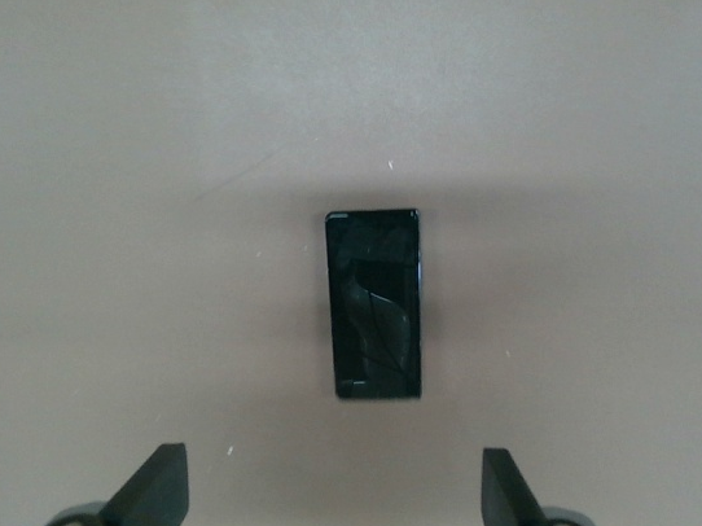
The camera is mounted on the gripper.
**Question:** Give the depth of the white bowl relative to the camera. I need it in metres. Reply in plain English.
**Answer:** I can't spot any white bowl.

**Question:** i need the depth for the phone
I need it in metres. Reply in plain English.
**Answer:** The camera is separated from the phone by 0.392 metres.

